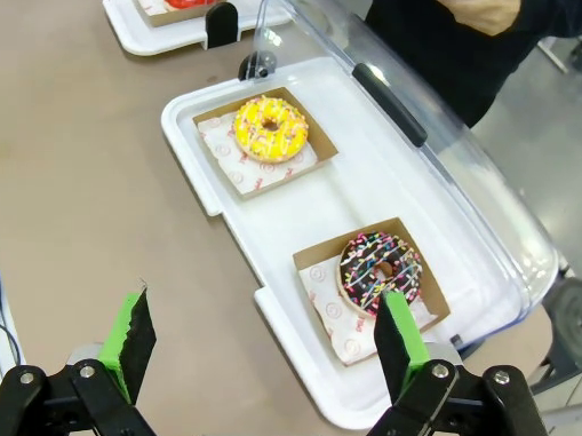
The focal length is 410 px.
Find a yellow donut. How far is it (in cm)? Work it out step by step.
Pixel: (271, 129)
Opposite edges: (241, 107), (297, 152)
Span in pixels = √((297 - 241)² + (152 - 107)²) = 72 px
Actual span ≈ 9.4 cm
Distance from the camera = focal length × actual span / span in pixels = 410 × 9.4 / 72 = 53.5 cm
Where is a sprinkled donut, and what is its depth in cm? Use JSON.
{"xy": [377, 263], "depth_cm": 42.4}
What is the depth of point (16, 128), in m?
0.519
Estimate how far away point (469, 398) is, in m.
0.085
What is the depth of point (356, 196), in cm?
51.1
